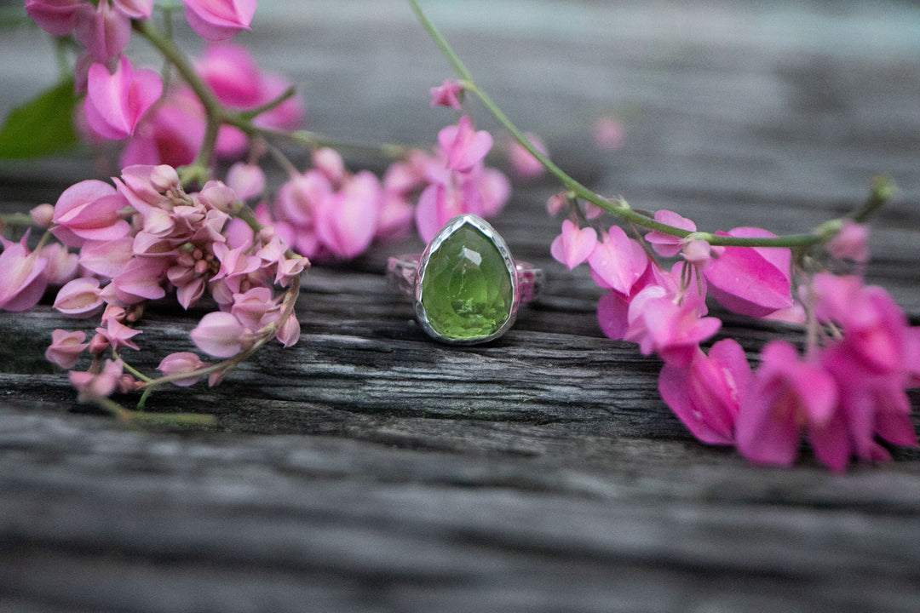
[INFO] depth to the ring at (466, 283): 118 millimetres
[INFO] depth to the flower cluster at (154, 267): 111 millimetres
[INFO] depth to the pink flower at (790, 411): 91 millimetres
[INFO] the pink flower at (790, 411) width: 15 millimetres
